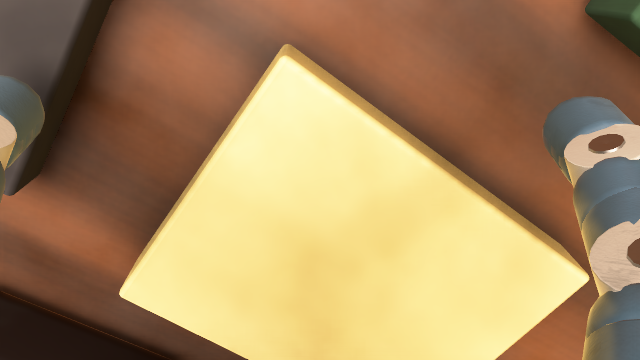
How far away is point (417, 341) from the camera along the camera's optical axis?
0.17 meters

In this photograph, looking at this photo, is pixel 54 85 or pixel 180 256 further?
pixel 180 256

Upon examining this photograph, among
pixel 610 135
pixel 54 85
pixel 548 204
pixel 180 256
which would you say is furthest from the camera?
pixel 548 204

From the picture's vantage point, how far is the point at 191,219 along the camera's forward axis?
0.14 metres

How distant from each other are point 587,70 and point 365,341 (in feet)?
0.39

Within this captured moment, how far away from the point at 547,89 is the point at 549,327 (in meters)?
0.11

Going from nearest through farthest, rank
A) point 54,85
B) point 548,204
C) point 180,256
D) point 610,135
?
1. point 610,135
2. point 54,85
3. point 180,256
4. point 548,204

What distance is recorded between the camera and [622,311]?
0.205 feet

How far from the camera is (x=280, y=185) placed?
138mm

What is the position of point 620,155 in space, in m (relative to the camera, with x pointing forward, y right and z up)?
(0.090, 0.059, 0.005)

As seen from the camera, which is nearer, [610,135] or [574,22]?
[610,135]

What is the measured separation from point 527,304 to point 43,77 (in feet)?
0.56

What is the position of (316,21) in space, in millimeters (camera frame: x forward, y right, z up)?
(139, -1, 48)

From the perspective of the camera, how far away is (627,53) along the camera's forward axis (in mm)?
146

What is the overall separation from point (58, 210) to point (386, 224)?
0.383ft

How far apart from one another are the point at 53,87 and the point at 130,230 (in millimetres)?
61

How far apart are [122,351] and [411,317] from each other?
0.11m

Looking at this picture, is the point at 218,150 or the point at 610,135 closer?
the point at 610,135

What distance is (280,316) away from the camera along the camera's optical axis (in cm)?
16.0

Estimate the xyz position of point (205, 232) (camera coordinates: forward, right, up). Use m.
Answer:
(0.144, -0.036, -0.017)

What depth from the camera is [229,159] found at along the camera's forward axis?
0.13 m

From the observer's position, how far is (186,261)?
0.15 m

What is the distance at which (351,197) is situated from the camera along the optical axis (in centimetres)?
14.1
